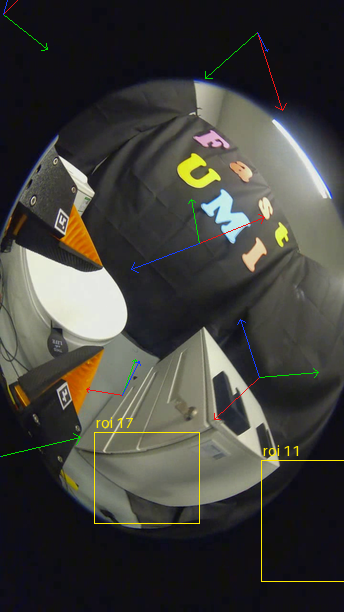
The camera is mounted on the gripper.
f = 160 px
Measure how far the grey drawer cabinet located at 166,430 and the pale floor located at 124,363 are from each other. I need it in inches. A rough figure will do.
approx. 33in
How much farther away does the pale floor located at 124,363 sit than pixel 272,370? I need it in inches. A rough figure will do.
approx. 12in
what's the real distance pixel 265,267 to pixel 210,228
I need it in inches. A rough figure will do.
approx. 24in
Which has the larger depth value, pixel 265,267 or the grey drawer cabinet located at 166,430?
pixel 265,267
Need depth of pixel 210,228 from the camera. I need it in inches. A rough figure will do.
approx. 36in
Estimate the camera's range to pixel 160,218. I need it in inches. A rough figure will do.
approx. 35in
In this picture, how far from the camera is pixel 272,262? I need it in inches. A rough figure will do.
approx. 38in
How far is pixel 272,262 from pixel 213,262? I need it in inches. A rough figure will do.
approx. 27in
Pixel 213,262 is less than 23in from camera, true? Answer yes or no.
no
